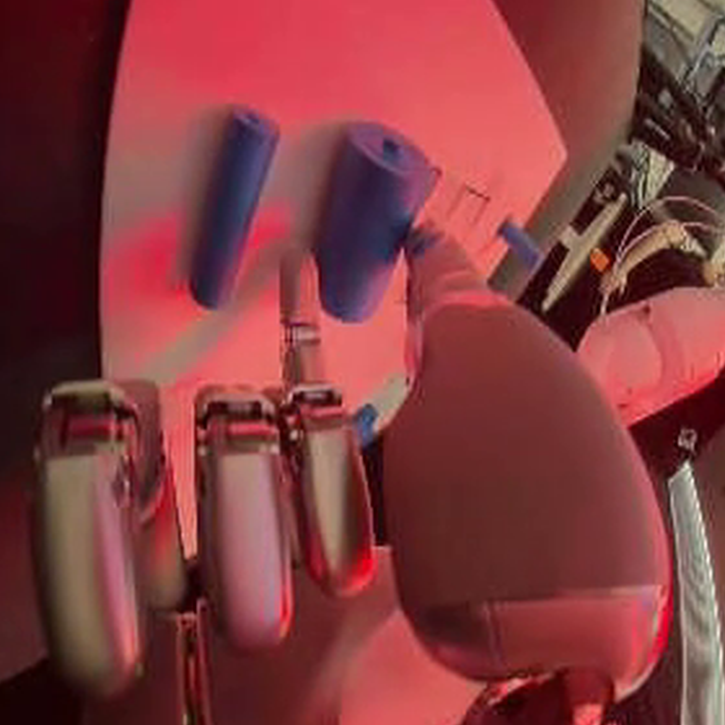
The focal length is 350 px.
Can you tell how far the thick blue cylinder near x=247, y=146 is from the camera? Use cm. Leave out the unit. 8.2
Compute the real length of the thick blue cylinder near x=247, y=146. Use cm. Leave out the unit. 4.9
